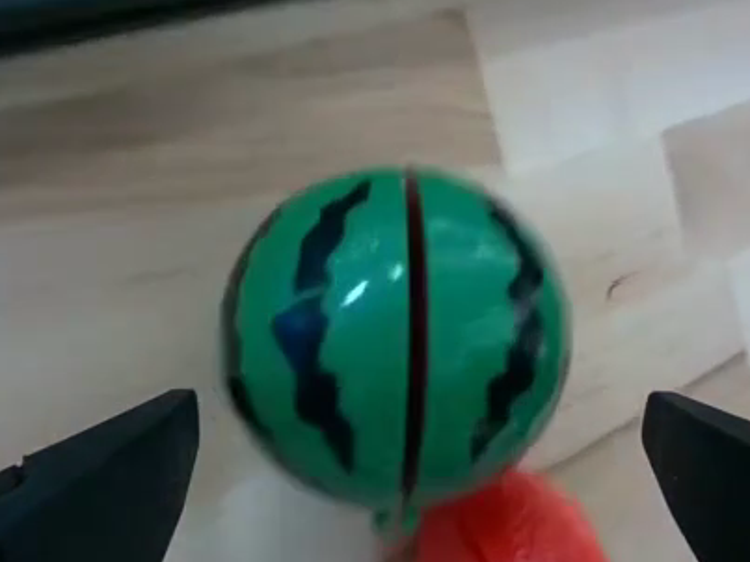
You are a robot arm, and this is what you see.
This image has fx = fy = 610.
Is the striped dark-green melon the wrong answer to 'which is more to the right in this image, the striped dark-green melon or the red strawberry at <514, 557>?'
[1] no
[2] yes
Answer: 2
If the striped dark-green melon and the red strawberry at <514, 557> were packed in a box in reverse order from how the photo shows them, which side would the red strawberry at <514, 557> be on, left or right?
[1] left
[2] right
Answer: 1
